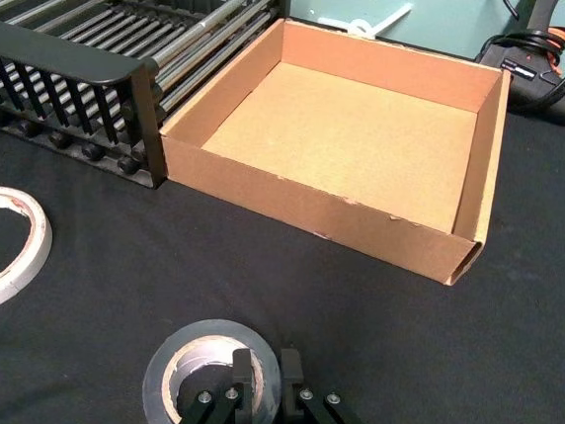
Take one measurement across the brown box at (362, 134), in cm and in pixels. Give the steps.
Actual span ≈ 20.1 cm
Edge pixels: (214, 78), (494, 185)
Span in pixels = √((494 - 214)² + (185 - 78)²) = 300 px
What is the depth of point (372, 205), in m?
0.265
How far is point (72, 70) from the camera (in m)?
0.202
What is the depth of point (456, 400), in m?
0.184
